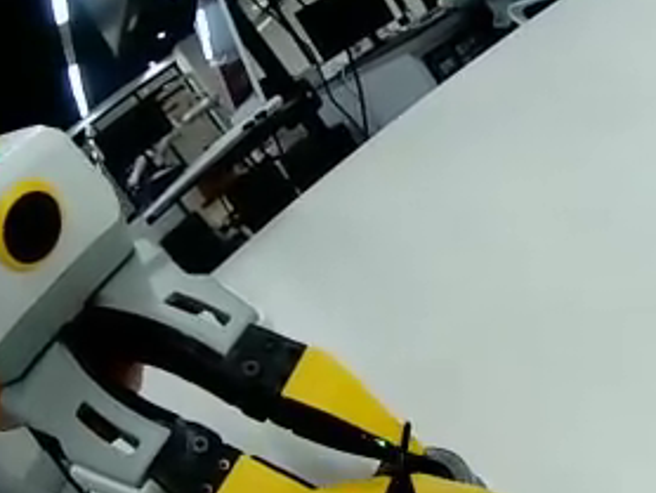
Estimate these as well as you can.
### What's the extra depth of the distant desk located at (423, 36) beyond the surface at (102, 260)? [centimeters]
174.6 centimeters

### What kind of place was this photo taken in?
It looks like an indoor office or lab with desks and monitors.

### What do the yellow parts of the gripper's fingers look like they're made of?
Probably plastic

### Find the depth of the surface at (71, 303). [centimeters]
15.9 centimeters

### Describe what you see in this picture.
A white, black and yellow gripper reaches over a plain white surface with a small round grey object at its tips, while cluttered desks and screens appear in the background.

